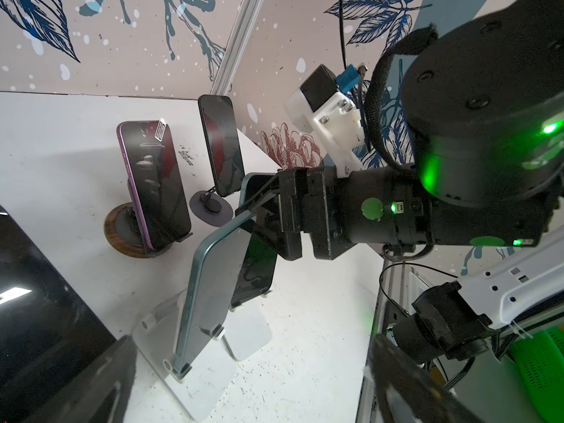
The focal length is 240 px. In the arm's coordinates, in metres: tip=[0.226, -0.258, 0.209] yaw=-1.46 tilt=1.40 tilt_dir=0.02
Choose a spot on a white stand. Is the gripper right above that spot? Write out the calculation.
White stand: at (192, 384)
Spot straight below the gripper: below the picture
Error right in the picture ≈ 0.029 m
Error up in the picture ≈ 0.048 m
Picture right, in the arm's axes = (cos(yaw), sin(yaw)) = (cos(-1.46), sin(-1.46)) = (0.111, -0.994)
Picture up, in the arm's axes = (-sin(yaw), cos(yaw)) = (0.994, 0.111)
Move = error right * picture right + error up * picture up = 0.029 * (0.111, -0.994) + 0.048 * (0.994, 0.111) = (0.051, -0.023) m
New position = tip + move = (0.226, -0.258) + (0.051, -0.023) = (0.277, -0.281) m
Distance to move = sqrt(0.051^2 + (-0.023)^2) = 0.056 m
Lined up (within 0.02 m)? 0.056 >= 0.02, so no
